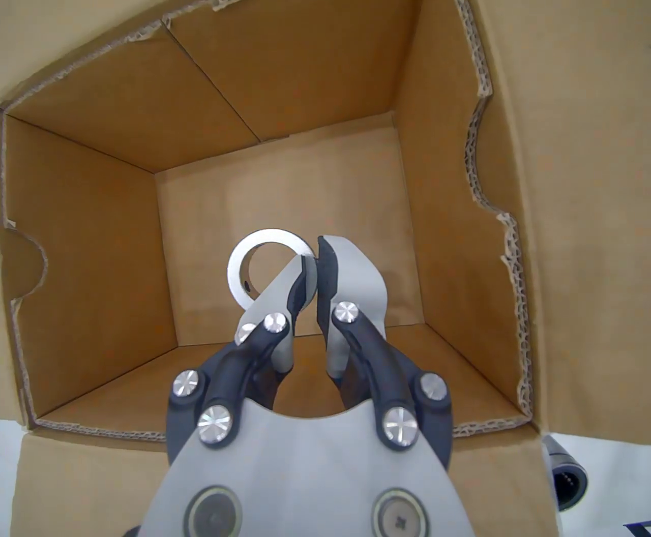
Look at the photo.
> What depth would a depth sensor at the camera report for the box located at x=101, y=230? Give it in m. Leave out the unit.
0.220
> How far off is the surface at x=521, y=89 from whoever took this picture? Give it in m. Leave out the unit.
0.087
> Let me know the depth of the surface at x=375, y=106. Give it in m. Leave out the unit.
0.233
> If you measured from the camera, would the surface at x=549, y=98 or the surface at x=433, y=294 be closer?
surface at x=549, y=98
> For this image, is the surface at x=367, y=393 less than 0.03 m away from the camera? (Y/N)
N
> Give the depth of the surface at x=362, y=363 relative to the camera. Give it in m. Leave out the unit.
0.074
